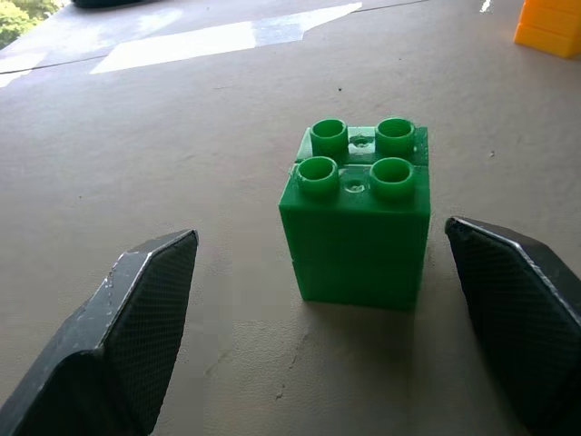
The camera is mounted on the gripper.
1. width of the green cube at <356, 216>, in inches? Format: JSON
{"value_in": 1.2}
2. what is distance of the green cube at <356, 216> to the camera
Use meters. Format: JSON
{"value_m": 0.075}
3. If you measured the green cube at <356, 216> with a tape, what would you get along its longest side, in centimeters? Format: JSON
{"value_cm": 4.7}
